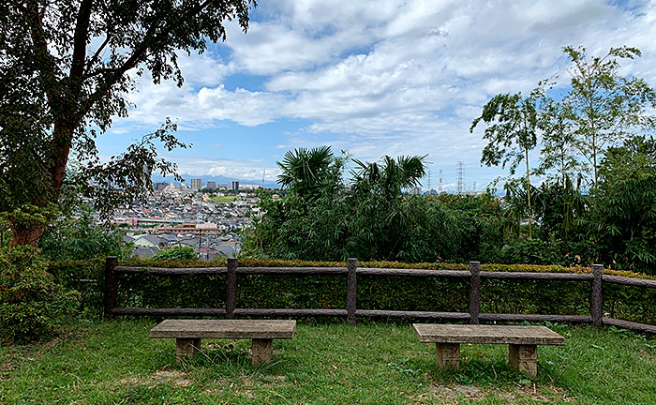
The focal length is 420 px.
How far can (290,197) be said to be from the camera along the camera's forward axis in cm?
816

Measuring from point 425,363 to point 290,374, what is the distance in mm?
1385

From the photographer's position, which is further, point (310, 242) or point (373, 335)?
point (310, 242)

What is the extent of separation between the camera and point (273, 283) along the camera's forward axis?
6035mm

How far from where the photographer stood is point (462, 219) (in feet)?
24.7

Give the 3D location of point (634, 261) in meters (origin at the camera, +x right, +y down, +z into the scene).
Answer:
(5.07, 0.97, 6.90)

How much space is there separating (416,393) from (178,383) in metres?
2.04

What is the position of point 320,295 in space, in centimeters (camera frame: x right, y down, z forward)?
(-12, 136, 609)

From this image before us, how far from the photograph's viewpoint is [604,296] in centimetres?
574

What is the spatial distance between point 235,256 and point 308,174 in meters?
2.11

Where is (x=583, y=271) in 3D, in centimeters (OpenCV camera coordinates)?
(367, 99, 600)

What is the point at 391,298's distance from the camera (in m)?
6.01

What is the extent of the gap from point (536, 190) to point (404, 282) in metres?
3.91

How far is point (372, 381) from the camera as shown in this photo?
3.79 meters

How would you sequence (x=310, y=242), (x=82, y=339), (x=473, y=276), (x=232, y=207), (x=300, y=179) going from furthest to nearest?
(x=232, y=207) > (x=300, y=179) > (x=310, y=242) > (x=473, y=276) > (x=82, y=339)

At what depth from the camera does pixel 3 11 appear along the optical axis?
4.64 meters

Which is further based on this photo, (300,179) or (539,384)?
(300,179)

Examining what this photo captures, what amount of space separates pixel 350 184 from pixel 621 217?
4.50 meters

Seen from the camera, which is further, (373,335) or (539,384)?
(373,335)

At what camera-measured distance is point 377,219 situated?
693 cm

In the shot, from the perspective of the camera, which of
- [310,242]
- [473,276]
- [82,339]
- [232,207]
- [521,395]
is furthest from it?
[232,207]

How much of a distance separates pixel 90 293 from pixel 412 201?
16.9 ft

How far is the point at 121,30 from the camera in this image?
5.83m
